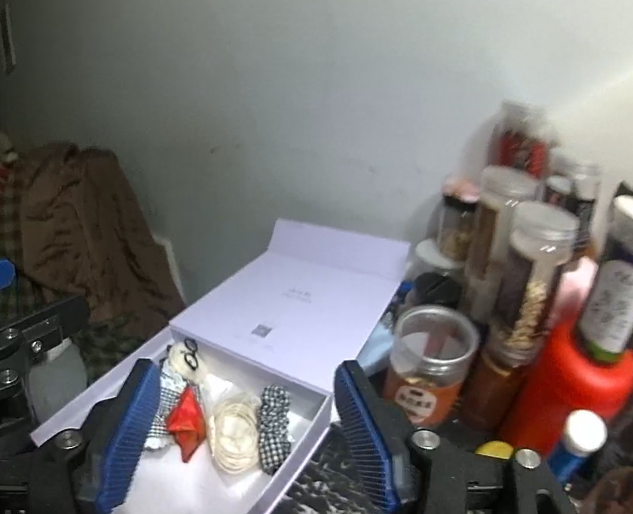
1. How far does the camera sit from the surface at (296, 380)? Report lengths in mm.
351
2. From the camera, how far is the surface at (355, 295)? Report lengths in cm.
48
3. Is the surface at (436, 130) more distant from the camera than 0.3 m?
Yes
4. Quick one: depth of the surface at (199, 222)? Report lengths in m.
0.82
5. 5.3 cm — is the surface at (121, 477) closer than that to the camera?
No
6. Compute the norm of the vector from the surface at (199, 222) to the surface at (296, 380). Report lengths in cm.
57
